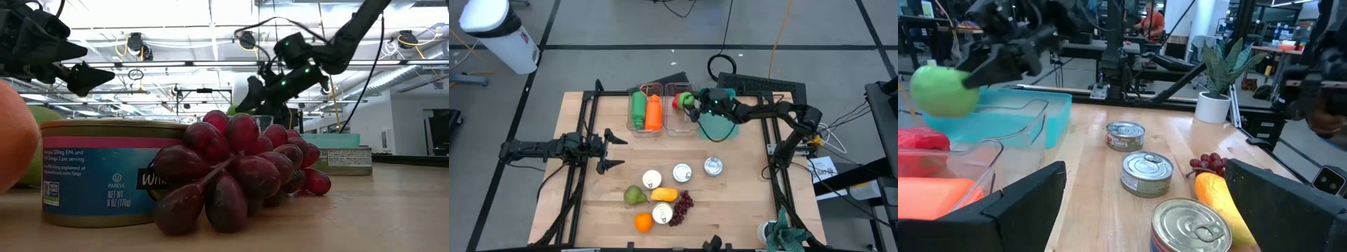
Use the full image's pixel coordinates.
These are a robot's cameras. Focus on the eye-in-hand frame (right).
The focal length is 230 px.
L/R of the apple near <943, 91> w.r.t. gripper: Left.
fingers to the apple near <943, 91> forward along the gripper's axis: 206 millimetres.
